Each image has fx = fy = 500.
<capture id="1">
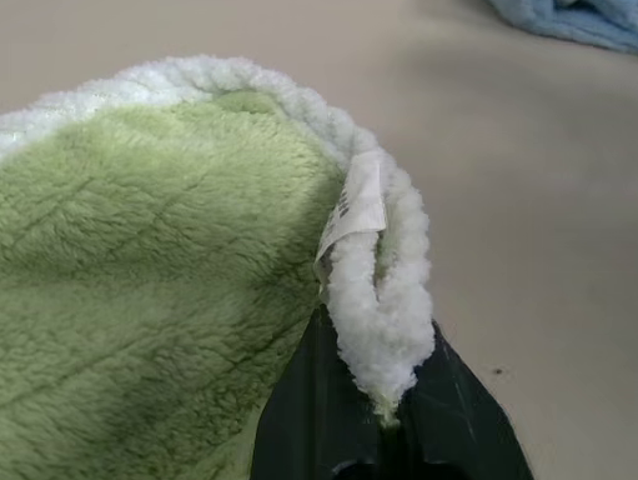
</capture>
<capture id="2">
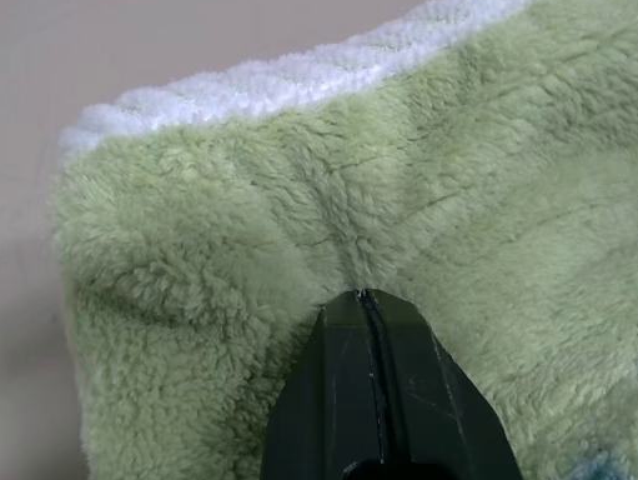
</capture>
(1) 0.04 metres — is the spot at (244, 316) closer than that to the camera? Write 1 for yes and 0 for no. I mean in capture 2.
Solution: 0
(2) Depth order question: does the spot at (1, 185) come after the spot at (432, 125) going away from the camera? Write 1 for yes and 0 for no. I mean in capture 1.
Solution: 0
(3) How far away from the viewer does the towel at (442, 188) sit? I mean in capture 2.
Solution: 0.101 metres
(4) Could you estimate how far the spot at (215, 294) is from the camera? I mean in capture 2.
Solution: 0.085 metres
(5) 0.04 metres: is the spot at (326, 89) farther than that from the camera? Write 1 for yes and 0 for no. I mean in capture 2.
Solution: 1
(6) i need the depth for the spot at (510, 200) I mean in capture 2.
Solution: 0.105 metres
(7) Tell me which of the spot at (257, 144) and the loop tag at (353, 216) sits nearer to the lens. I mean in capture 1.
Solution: the loop tag at (353, 216)
